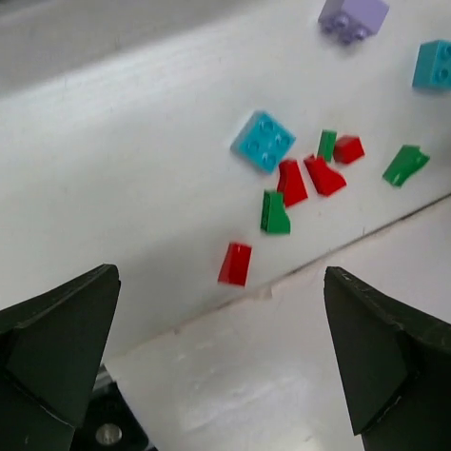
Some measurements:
Question: If the light blue lego @ 443,59 were pushed straight away from the purple lego @ 350,19, which way would it move from the camera's view, left or right? Answer in JSON.
Answer: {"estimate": "right"}

Question: In this photo, which edge of the green brick @ 327,137 faces toward the green lego @ 409,161: left or right? Answer in JSON.
Answer: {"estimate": "right"}

Question: Turn the image upside down: which of the purple lego @ 350,19 or the green brick @ 327,137 would now appear higher? Answer in JSON.
Answer: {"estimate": "the green brick"}

Question: A horizontal line sweeps up the photo from the bottom edge. Which of the green lego @ 409,161 or the purple lego @ 350,19 does it touch first? Answer in JSON.
Answer: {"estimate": "the green lego"}

Question: If the purple lego @ 350,19 gets towed away from the middle of the image, which side goes last, left or right? Answer in JSON.
Answer: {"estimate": "left"}

Question: Splitting the image down the middle, would the right piece hold less or more of the green lego @ 409,161 than the left piece? Answer in JSON.
Answer: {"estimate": "more"}

